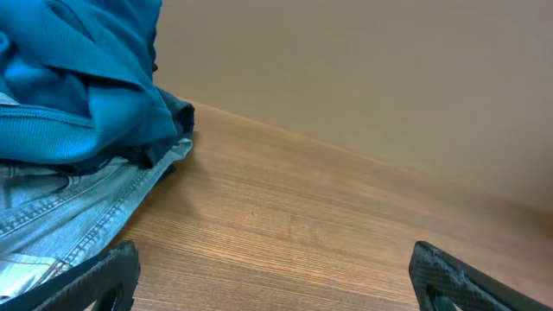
the blue cloth at [78, 52] vertical displacement from gripper boresight, wrist camera - Up by 51mm
the blue cloth at [78, 52] horizontal side vs hand - Left
sideways alignment to the garment at [66, 212] - Left by 184mm
end effector to the blue cloth at [78, 52] axial - 142mm
